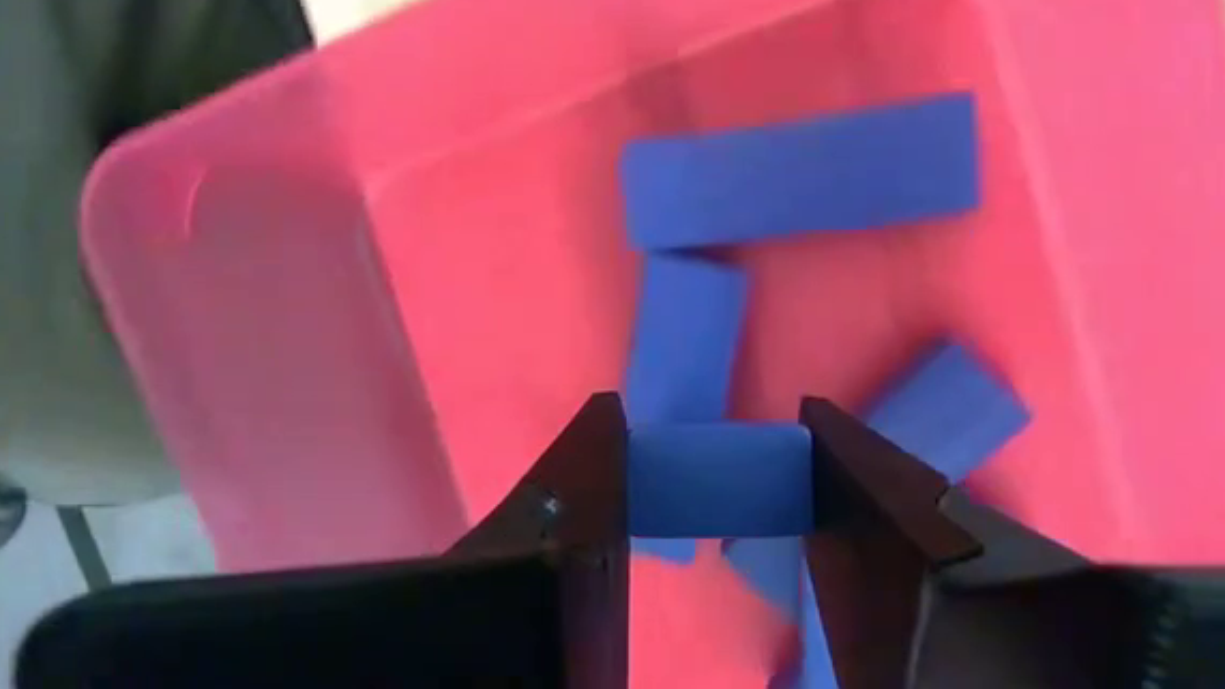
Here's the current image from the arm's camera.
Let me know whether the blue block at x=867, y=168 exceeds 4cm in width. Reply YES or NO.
NO
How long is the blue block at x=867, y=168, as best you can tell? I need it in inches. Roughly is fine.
3in
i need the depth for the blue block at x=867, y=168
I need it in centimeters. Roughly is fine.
14cm
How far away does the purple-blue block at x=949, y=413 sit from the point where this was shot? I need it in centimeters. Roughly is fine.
15cm
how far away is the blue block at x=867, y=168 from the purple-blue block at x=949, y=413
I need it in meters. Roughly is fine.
0.06m
